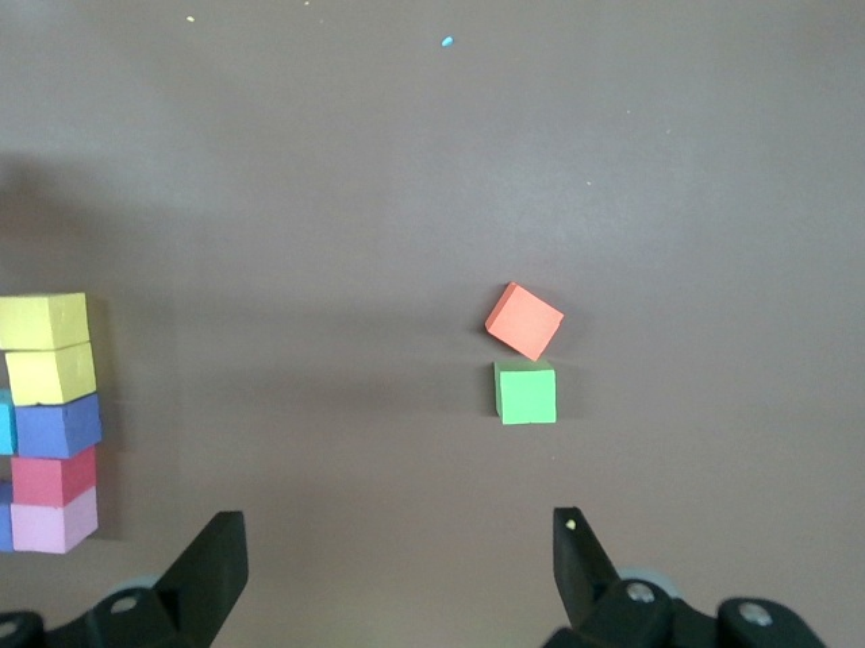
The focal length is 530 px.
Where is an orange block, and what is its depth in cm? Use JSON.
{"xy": [521, 320], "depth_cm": 55.2}
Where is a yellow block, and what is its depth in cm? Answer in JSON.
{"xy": [37, 323], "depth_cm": 57.0}
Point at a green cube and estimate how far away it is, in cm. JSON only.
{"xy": [523, 381], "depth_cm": 56.1}
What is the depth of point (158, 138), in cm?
60.0
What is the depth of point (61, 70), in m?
0.594
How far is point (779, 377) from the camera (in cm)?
60.7
